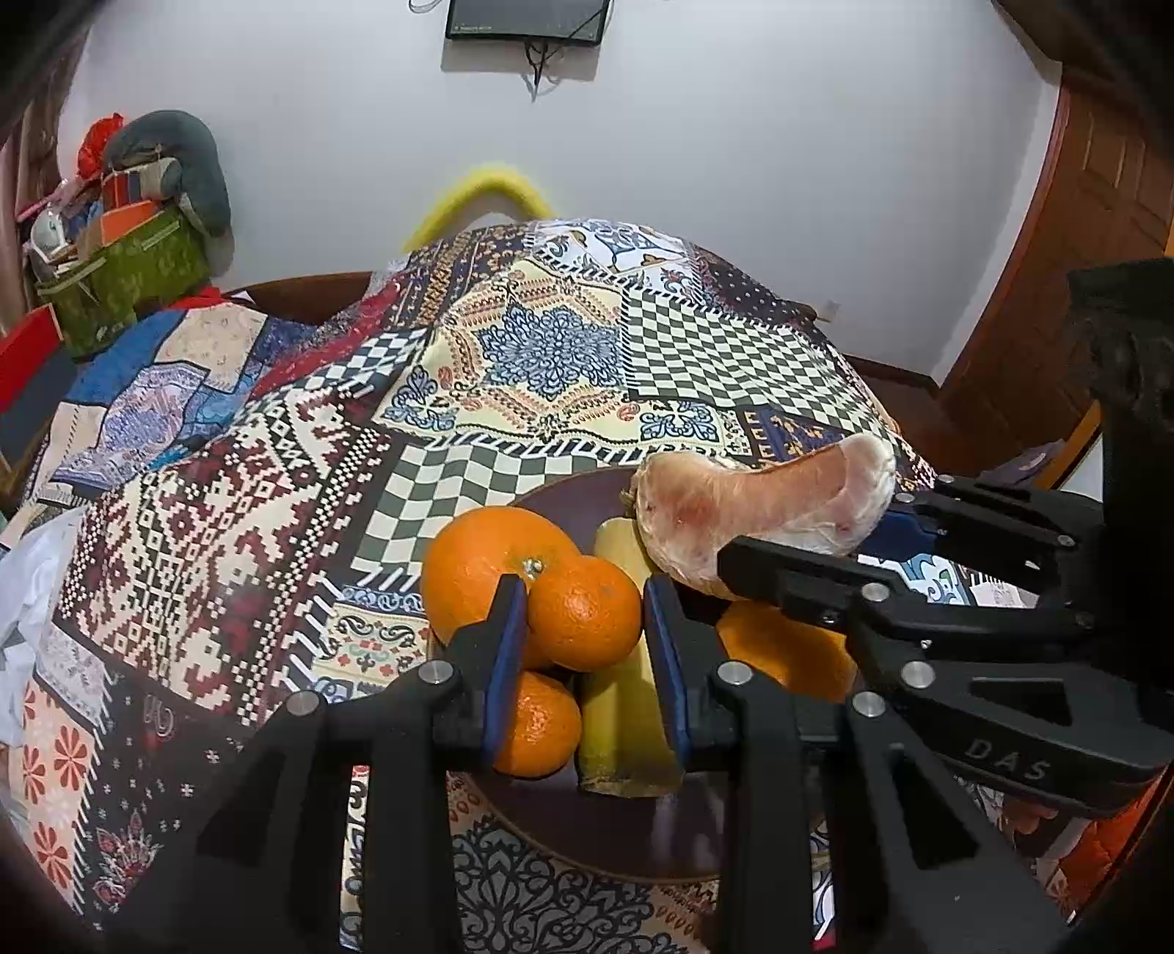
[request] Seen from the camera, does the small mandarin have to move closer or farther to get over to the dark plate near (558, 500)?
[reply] farther
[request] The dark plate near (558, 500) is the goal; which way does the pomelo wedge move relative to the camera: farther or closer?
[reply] farther
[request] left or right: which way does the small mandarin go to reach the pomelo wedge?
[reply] right
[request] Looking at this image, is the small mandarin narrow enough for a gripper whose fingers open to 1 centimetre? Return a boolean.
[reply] false
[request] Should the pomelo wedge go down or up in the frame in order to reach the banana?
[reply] down
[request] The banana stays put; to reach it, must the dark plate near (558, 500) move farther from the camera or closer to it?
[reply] closer
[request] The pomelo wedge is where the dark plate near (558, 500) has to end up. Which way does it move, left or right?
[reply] right
